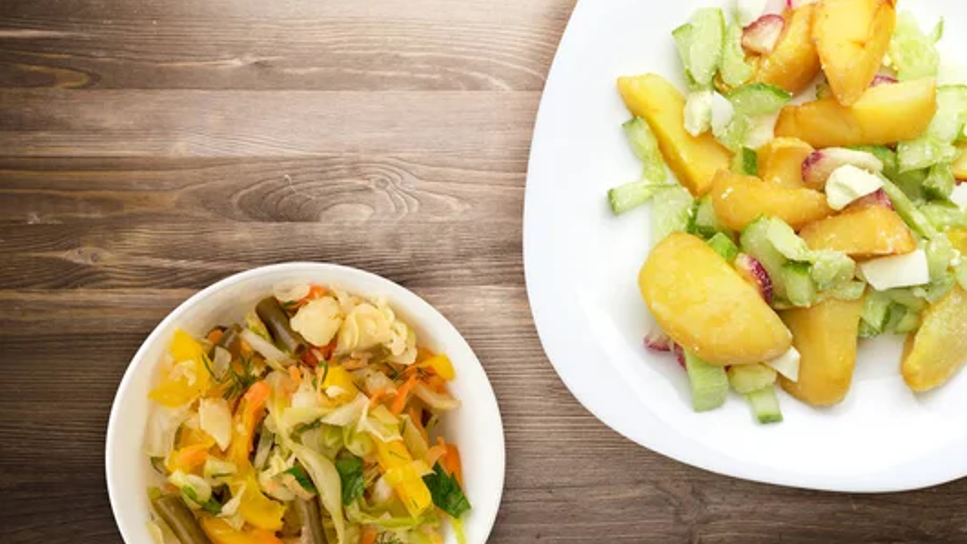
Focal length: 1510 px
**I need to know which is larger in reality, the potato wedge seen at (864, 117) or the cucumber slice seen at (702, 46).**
The potato wedge.

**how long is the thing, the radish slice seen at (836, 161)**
1.3 inches.

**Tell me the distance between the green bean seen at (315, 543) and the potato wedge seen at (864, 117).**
11.9 inches.

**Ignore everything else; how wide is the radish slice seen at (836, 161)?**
0.6 inches.

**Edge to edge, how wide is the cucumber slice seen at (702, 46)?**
0.8 inches.

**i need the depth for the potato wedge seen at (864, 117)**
25.6 inches.

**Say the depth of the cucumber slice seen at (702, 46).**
26.1 inches.

